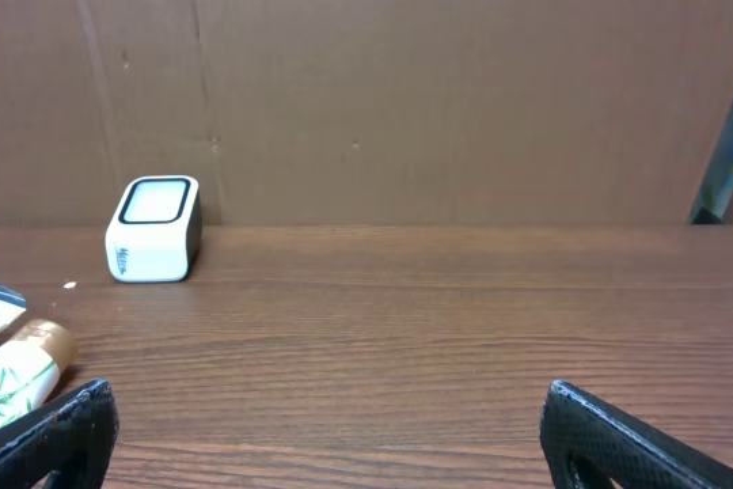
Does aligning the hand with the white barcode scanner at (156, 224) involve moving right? No.
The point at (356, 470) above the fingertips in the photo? No.
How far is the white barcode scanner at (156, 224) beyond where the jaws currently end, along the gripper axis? 0.383 meters.
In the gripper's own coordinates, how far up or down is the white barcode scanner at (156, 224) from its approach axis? Down by 0.115 meters.
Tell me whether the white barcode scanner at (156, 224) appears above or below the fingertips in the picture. Above.
